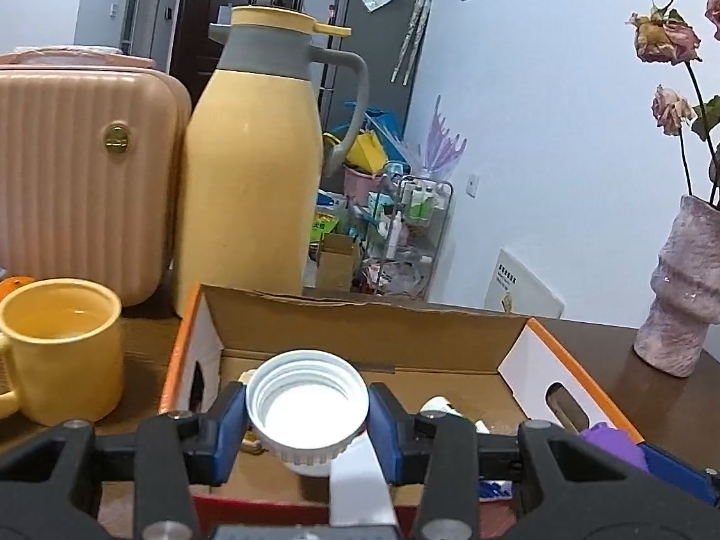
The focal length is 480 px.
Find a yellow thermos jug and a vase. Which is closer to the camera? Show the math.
Yellow thermos jug: pixel (251, 145), depth: about 41.0 cm
Vase: pixel (696, 275), depth: about 47.2 cm
Comparison: 41.0 < 47.2
Answer: yellow thermos jug
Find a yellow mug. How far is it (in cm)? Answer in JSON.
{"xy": [77, 313], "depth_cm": 35.7}
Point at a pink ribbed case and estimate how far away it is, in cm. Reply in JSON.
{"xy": [20, 186], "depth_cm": 39.1}
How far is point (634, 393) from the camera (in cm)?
47.3
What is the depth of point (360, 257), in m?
2.392
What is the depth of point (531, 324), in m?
0.443
